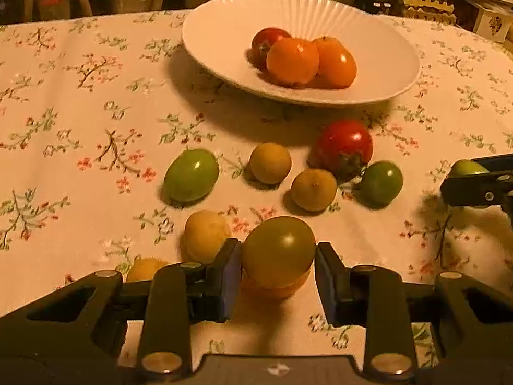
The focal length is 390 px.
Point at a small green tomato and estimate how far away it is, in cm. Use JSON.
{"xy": [381, 184], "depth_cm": 23.6}
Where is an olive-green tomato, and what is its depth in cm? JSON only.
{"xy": [279, 251], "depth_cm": 14.5}
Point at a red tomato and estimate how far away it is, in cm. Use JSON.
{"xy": [344, 148], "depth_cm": 24.7}
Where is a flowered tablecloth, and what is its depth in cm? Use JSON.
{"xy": [28, 127], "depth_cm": 25.4}
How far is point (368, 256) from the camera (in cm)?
21.7
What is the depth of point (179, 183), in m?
0.219
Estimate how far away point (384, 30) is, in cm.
37.4
